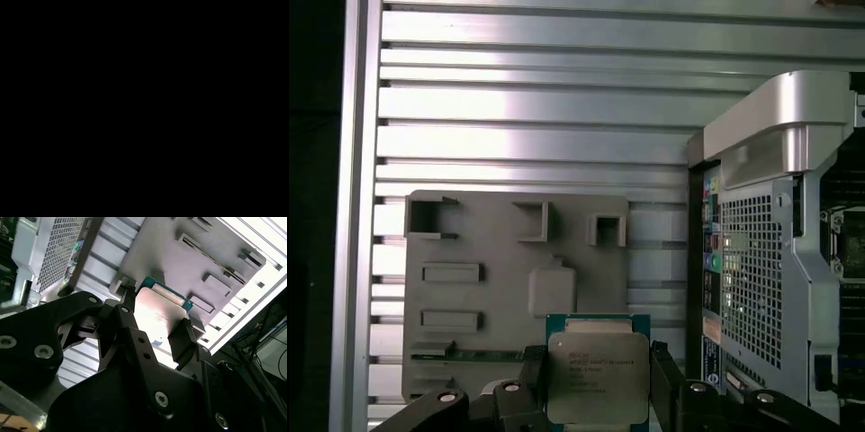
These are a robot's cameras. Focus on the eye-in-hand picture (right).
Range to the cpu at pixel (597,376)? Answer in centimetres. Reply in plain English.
Along the camera's viewing axis, the cpu at pixel (597,376) is 14.9 cm out.
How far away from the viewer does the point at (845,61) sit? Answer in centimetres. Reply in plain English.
Seen from the camera, the point at (845,61) lies at a depth of 37.5 cm.
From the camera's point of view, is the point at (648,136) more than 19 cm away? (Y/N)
Y
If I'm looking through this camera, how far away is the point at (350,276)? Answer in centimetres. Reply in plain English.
The estimated depth of the point at (350,276) from the camera is 35.5 cm.
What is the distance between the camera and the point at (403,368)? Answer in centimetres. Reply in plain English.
Looking through the camera, the point at (403,368) is about 34.7 cm away.
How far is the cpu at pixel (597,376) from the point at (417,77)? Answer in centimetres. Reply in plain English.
The distance from the cpu at pixel (597,376) to the point at (417,77) is 34.7 cm.
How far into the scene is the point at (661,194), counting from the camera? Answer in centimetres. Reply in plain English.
The estimated depth of the point at (661,194) from the camera is 36.6 cm.
